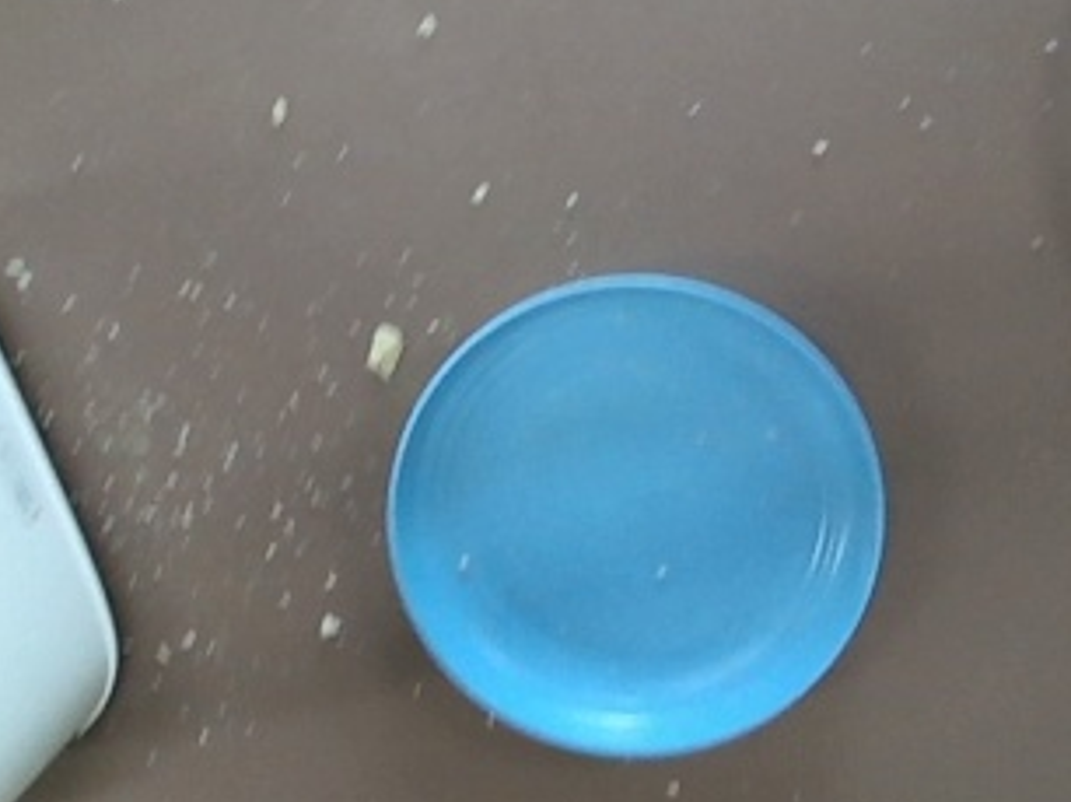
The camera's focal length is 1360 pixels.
The breadth of the blue plate is about 0.20 metres.
